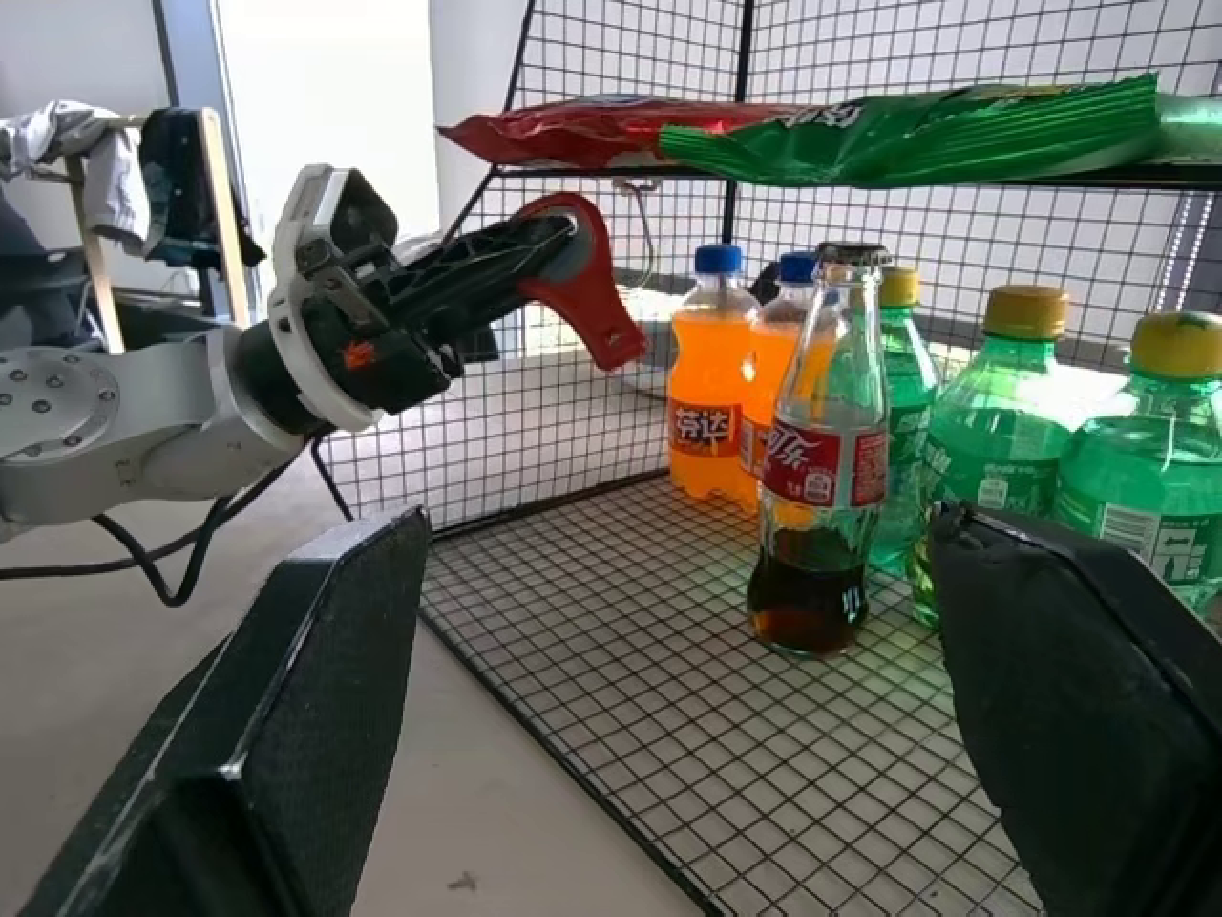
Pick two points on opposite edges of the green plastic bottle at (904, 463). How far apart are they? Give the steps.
Real size ≈ 15.3 cm
Opposite edges: (900, 576), (911, 270)
Size in the image = √((911 − 900)² + (576 − 270)²) = 306 px
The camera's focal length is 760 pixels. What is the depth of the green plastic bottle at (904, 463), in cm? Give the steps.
Depth = focal length × real size / size in the image = 760 × 15.3 / 306 = 38.0 cm
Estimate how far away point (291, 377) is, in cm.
29.2
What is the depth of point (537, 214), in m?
0.294
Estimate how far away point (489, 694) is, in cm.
31.3
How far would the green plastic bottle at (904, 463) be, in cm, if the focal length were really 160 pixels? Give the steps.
Depth = focal length × real size / size in the image = 160 × 15.3 / 306 = 8.0 cm
